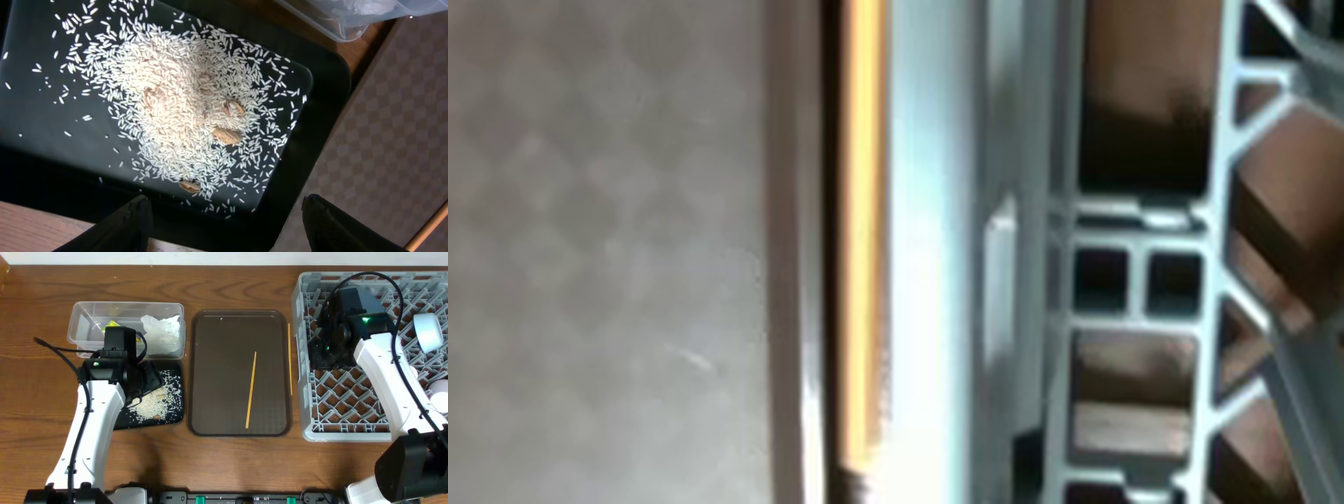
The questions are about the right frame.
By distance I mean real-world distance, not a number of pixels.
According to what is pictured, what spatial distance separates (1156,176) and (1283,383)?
48 millimetres

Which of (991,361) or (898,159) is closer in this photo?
(898,159)

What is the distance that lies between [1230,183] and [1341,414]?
0.172ft

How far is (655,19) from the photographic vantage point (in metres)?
0.23

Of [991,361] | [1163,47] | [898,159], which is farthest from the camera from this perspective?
[1163,47]

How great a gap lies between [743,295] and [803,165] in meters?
0.03

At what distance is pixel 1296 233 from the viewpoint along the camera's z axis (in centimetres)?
20.9

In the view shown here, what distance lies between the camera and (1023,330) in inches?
6.61

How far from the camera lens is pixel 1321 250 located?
209mm

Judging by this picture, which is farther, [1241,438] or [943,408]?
[1241,438]

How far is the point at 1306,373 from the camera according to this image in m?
0.18

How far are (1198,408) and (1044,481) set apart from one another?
0.03 metres

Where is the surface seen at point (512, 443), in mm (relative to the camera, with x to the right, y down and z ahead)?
(-82, 41, 256)

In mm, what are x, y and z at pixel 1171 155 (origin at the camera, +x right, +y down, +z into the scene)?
(52, -18, 211)

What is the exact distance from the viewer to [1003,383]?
0.16m

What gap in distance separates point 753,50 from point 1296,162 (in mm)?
105

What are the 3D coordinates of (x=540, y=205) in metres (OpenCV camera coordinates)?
(-0.071, -0.009, 0.241)

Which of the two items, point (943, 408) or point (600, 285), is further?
point (600, 285)

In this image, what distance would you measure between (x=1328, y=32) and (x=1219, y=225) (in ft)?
0.13

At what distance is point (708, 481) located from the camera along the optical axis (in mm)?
249

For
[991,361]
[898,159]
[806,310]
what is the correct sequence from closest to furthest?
[898,159]
[991,361]
[806,310]

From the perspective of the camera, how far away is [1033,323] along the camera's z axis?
171 mm

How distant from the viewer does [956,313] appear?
0.13 meters
